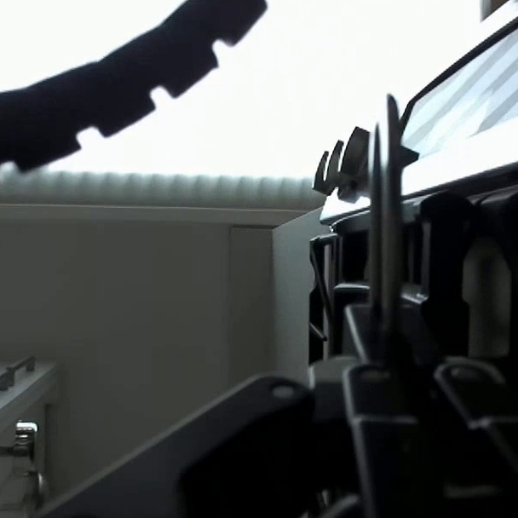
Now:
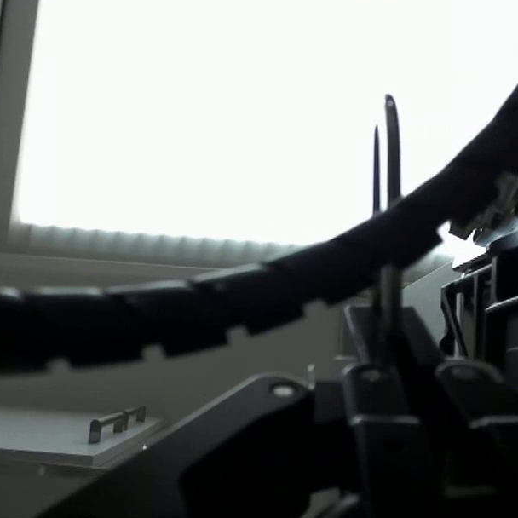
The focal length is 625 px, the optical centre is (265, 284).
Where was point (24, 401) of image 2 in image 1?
out of view
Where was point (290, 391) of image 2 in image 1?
on the gripper
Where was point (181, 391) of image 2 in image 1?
[72, 334]
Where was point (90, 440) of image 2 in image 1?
out of view
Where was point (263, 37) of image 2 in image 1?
out of view
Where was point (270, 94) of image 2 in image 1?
[144, 12]
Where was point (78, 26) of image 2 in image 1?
out of view
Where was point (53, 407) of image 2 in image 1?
out of view
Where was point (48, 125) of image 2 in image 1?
out of view
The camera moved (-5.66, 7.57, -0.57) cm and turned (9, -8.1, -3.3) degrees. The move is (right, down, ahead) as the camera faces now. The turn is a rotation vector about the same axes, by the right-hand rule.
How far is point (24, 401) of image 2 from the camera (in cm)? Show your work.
In image 1: out of view, so can't triangulate
Estimated depth ≈ 150.7 cm
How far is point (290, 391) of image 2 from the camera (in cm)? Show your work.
In image 1: it moves with the camera, so can't triangulate
Estimated depth ≈ 11.9 cm
